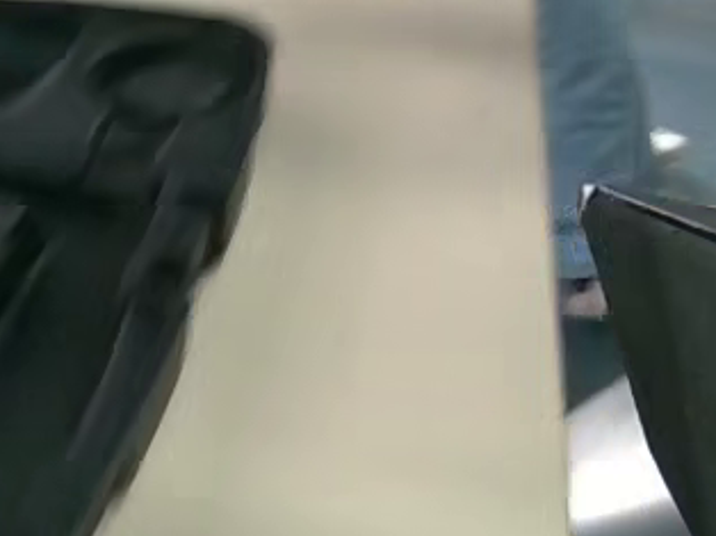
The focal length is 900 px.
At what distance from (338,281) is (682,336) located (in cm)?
16.4

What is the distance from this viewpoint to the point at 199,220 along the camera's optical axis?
0.23m

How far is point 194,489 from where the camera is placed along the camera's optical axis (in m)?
0.20

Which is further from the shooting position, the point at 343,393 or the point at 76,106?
the point at 76,106

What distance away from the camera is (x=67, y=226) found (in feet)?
0.80

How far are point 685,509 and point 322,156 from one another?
217 millimetres

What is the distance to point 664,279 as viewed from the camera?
0.307ft

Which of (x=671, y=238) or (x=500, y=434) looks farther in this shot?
(x=500, y=434)

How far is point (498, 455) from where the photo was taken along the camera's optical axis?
213 mm

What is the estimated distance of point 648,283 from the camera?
97 millimetres

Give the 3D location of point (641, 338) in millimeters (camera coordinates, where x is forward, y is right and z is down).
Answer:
(98, 28, 7)

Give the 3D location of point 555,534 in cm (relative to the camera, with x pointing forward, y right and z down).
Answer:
(19.9, 3.9, 5.4)

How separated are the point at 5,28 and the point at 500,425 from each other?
0.22 m

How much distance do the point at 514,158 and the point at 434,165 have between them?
2.7cm

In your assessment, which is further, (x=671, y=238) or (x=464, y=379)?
(x=464, y=379)

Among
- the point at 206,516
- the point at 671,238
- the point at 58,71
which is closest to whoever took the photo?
the point at 671,238

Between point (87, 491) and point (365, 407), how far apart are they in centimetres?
7.5

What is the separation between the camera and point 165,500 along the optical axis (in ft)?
0.64

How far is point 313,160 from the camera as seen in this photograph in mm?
294

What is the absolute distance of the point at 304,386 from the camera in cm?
22.1

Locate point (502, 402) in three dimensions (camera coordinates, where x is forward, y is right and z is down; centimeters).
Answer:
(22.5, 3.3, 3.1)

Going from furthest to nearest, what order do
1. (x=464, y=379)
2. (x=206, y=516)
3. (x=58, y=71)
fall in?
(x=58, y=71) → (x=464, y=379) → (x=206, y=516)
